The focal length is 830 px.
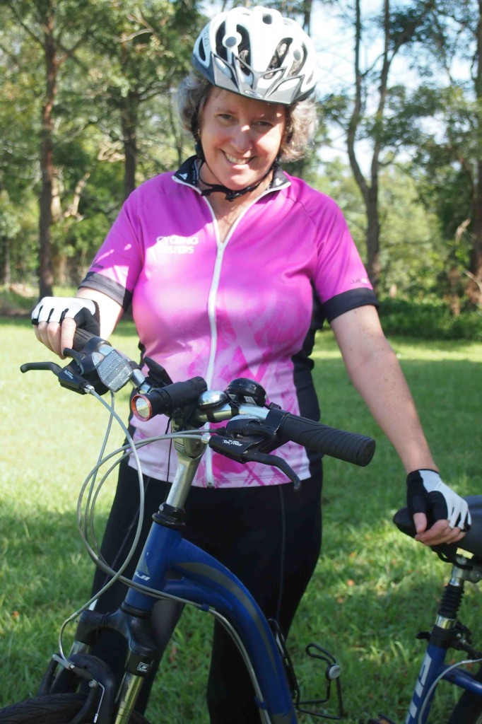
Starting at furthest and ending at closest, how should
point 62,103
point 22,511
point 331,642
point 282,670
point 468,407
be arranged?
point 62,103 → point 468,407 → point 22,511 → point 331,642 → point 282,670

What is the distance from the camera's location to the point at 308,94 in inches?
91.0

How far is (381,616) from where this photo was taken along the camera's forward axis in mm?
4094

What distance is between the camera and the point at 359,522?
18.0 ft

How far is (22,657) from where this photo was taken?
3564mm

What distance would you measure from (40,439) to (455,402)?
5.27 meters

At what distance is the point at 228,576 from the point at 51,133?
23.5 meters

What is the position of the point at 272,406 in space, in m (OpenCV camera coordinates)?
(0.06, 0.09, 1.60)

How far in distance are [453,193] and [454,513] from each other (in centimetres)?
2351

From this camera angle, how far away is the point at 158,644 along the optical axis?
6.02 feet

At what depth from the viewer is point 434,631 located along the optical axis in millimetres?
2330

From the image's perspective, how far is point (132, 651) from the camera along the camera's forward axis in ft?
5.69

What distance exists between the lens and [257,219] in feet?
7.42

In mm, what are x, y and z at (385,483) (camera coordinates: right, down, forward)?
(1130, 953, 6488)

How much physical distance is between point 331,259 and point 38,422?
6788 millimetres

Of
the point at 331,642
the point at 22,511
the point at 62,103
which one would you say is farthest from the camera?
the point at 62,103

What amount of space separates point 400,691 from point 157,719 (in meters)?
1.02

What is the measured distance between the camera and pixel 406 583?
4.43 metres

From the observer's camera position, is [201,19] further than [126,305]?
Yes

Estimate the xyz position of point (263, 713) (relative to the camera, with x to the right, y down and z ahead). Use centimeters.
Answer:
(5, 86, 203)

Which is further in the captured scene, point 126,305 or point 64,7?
point 64,7

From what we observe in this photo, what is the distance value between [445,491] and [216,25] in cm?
140

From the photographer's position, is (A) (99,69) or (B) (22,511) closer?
(B) (22,511)
